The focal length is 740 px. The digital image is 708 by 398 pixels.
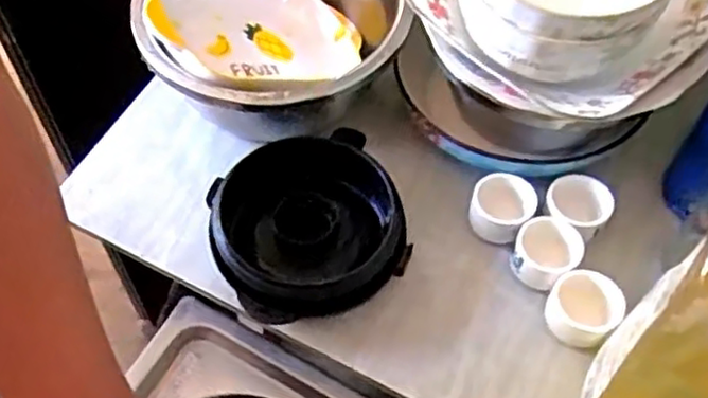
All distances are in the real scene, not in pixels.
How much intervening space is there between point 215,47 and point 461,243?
0.248 meters

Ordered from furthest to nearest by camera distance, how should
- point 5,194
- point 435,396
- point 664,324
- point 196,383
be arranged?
point 196,383 → point 435,396 → point 664,324 → point 5,194

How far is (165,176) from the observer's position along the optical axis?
0.583 metres

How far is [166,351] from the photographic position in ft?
1.831

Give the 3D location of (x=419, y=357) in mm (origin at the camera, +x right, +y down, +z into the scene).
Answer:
(43, 107, 515)

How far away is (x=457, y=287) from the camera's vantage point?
54.9 centimetres

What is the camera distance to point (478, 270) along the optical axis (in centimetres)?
55.4

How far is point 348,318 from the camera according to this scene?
20.91 inches

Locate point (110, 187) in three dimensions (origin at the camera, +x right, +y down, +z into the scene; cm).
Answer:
(-19.2, -0.9, 56.8)

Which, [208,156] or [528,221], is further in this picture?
[208,156]

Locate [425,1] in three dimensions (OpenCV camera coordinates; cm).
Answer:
(5.0, -14.1, 53.2)

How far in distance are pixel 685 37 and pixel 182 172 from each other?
14.82 inches

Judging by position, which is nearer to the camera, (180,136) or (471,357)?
(471,357)

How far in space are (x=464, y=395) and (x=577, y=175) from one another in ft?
0.577

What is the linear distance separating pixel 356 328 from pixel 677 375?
0.199m

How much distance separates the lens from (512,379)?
0.507 meters

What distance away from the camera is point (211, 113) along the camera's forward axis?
594mm

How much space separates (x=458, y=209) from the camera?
580 millimetres

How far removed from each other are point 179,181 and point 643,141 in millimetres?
366

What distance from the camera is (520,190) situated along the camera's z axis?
55.3 cm

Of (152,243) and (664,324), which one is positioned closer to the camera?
(664,324)

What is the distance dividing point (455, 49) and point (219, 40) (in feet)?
0.643

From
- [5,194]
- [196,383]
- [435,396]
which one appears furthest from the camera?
[196,383]
